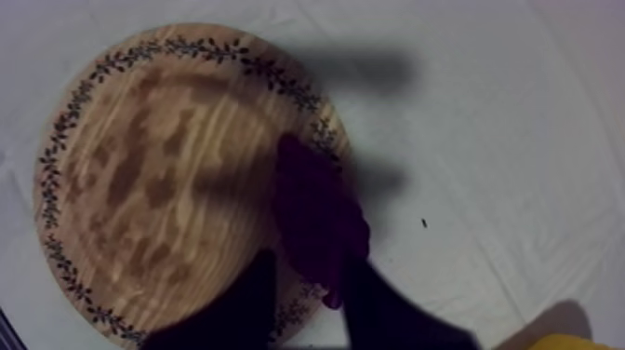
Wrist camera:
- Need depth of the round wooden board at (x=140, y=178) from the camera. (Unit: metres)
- In camera coordinates, the round wooden board at (x=140, y=178) has a depth of 0.281 metres.
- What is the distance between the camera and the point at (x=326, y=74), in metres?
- From the lens, the point at (x=326, y=74) is about 0.291 metres away.
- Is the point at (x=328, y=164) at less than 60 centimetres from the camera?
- yes
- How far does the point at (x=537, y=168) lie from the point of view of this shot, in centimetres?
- The camera sees the point at (x=537, y=168) at a depth of 30.6 centimetres.
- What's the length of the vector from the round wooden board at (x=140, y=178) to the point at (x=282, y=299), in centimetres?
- The straight-line distance between the round wooden board at (x=140, y=178) and the point at (x=282, y=299) is 15.7 centimetres.
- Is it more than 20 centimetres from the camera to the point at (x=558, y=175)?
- yes
